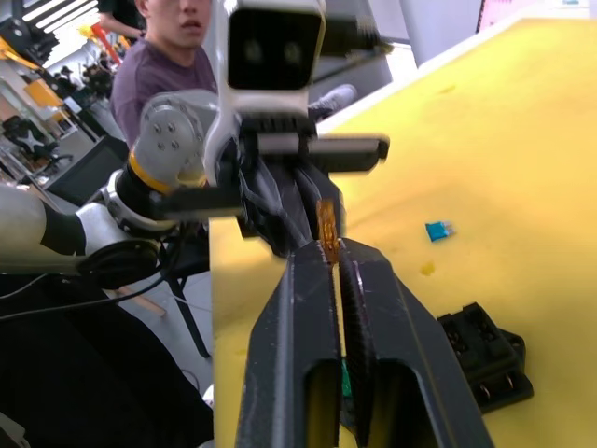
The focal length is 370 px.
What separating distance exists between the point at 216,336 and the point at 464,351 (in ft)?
0.693

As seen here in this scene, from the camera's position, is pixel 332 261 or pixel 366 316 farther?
pixel 332 261

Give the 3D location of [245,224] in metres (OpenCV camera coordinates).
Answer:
(-0.026, 0.002, 0.180)

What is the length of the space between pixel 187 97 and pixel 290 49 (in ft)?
0.400

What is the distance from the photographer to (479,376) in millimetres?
176

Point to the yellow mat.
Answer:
(504, 140)

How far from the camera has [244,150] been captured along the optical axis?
16.1cm

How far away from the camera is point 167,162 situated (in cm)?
27.6

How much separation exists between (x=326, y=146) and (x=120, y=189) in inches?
8.26

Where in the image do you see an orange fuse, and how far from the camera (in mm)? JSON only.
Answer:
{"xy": [328, 231], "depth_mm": 99}

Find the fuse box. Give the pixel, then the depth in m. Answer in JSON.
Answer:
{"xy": [485, 358], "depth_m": 0.178}

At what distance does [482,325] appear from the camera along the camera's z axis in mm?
191

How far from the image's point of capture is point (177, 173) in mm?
284

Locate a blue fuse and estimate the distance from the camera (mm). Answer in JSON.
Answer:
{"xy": [437, 231], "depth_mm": 288}

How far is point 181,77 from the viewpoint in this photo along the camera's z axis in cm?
93.0

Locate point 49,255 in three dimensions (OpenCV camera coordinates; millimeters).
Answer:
(-207, 28, 301)

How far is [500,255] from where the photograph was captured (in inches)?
9.79

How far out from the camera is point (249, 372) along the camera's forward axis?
59 mm

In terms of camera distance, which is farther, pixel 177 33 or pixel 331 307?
pixel 177 33

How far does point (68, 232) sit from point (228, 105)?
0.711ft

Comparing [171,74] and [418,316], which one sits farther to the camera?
[171,74]
